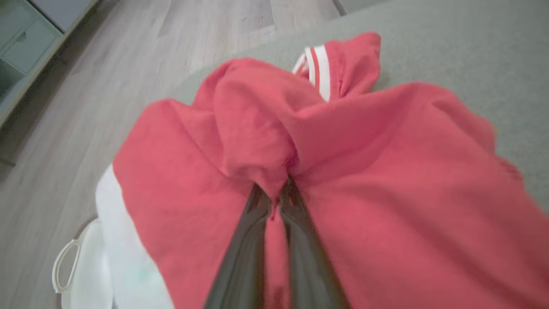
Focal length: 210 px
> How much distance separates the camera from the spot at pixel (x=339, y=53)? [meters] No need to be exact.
0.16
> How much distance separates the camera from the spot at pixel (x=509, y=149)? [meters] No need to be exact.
0.12
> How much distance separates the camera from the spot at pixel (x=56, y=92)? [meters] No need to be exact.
1.29
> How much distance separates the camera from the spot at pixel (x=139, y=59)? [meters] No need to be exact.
1.16
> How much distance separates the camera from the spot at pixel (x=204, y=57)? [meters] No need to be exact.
0.98
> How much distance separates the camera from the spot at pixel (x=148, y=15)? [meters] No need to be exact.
1.46
